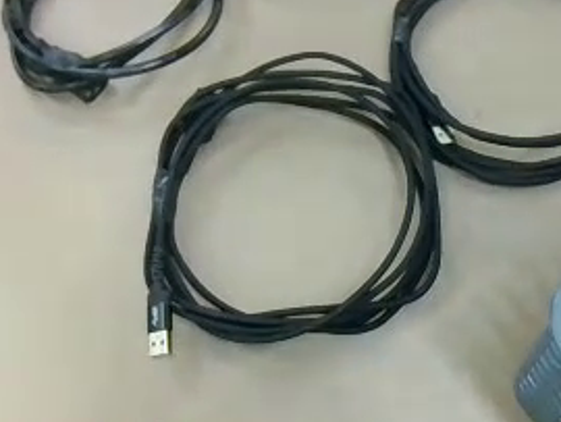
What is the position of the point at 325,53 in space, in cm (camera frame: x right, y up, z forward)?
(2.5, 9.3, 43.5)

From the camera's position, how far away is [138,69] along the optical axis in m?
0.45

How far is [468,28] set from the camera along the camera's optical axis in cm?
46.6

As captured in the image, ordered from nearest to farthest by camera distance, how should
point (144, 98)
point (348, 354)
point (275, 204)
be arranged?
1. point (348, 354)
2. point (275, 204)
3. point (144, 98)

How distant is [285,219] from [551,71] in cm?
19.4

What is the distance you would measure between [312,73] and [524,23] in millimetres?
147

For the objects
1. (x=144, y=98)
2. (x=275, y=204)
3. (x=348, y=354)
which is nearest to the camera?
(x=348, y=354)

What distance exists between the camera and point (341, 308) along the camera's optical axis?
1.230 ft

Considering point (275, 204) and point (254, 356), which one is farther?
point (275, 204)

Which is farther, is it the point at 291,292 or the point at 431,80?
the point at 431,80

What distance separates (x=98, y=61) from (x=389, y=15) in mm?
188

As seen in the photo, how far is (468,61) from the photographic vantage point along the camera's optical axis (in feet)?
1.50

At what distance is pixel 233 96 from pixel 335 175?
75mm

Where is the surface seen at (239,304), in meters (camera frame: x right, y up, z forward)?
(-0.022, -0.051, 0.407)

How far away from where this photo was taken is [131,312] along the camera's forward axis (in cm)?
41.1

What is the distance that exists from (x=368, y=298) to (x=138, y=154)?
166mm

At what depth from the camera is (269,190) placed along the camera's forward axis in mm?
432

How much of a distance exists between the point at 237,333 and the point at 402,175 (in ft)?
0.43

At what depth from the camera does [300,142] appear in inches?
17.42

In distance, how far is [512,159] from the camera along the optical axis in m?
0.43

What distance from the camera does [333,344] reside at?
0.40 m

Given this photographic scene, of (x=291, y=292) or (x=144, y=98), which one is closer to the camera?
(x=291, y=292)

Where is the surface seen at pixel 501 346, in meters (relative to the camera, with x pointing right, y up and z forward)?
(0.118, -0.073, 0.386)
